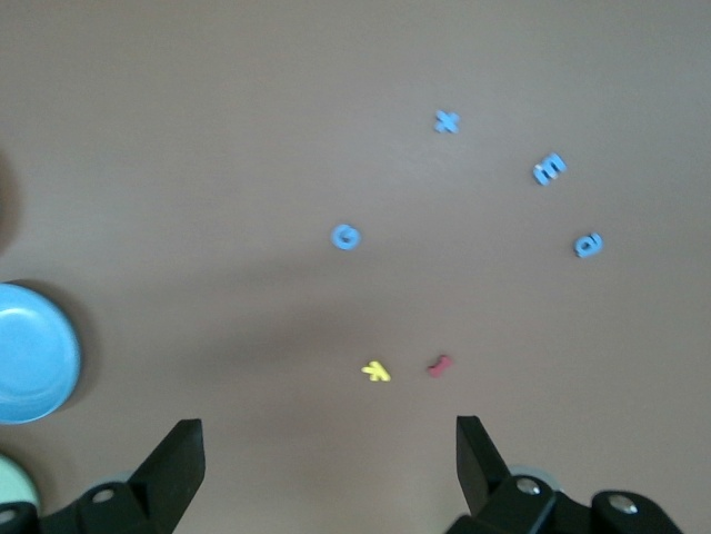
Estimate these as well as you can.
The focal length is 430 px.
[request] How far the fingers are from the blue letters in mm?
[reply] 415 mm.
